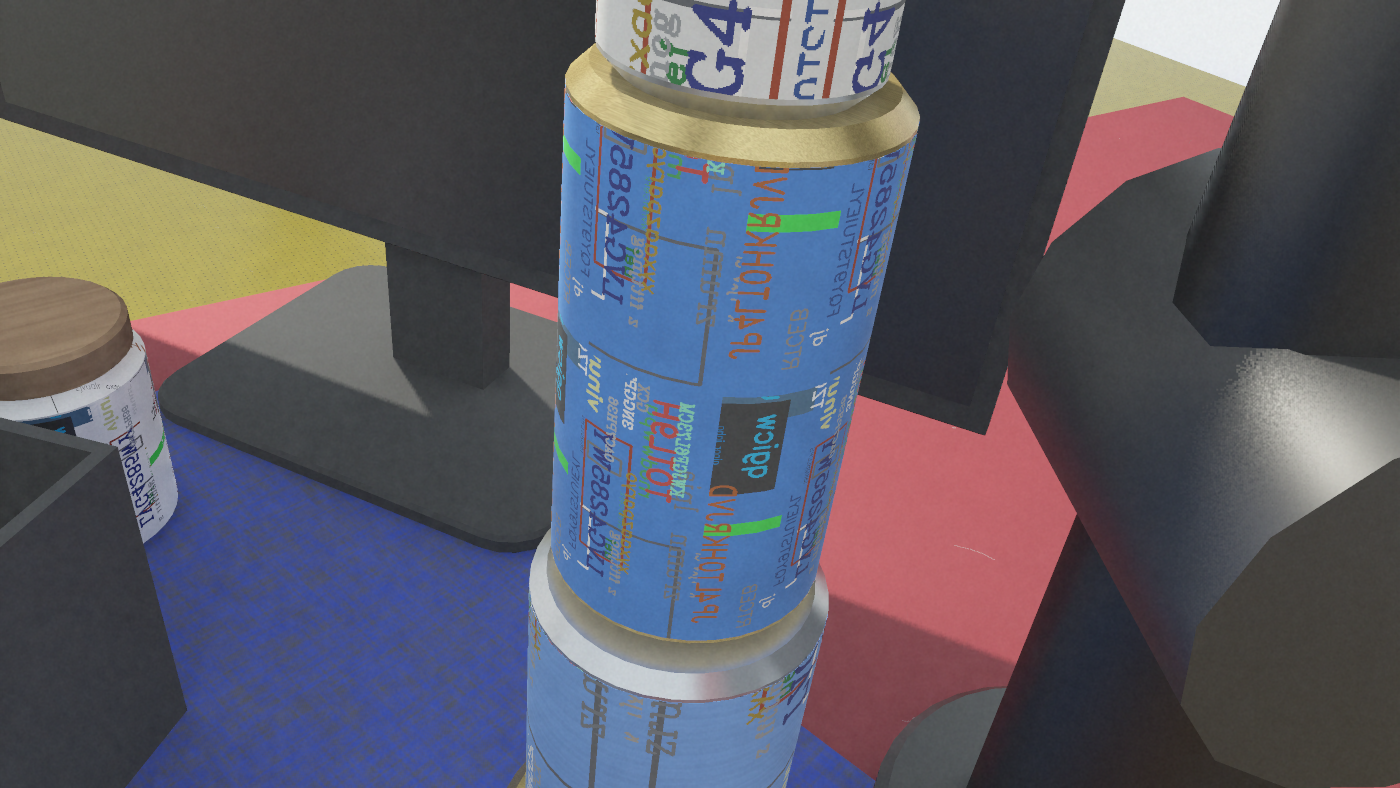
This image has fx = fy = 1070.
> Tell me the distance between the camera and the can at (711, 346).
a) 0.193 meters
b) 0.124 meters
c) 0.079 meters
d) 0.301 meters
a)
> From the camera's point of view, is the surface at (1373, 436) or the monitor at (481, 201) farther away?
a) the surface at (1373, 436)
b) the monitor at (481, 201)
b)
> depth of the surface at (1372, 642)
a) 0.202 meters
b) 0.328 meters
a)
> distance from camera to the surface at (489, 399)?
a) 0.922 meters
b) 0.538 meters
b)
> From where this photo was taken, how far away is the surface at (340, 346)?
a) 0.333 meters
b) 0.197 meters
c) 0.563 meters
d) 0.117 meters
c)
> If you stretched a string from the surface at (1372, 642) straight to the monitor at (481, 201), how long would it be?
a) 0.374 meters
b) 0.934 meters
c) 0.591 meters
d) 0.237 meters
a)
> Which is the far one, the surface at (774, 475) or the surface at (529, 301)?
a) the surface at (529, 301)
b) the surface at (774, 475)
a)
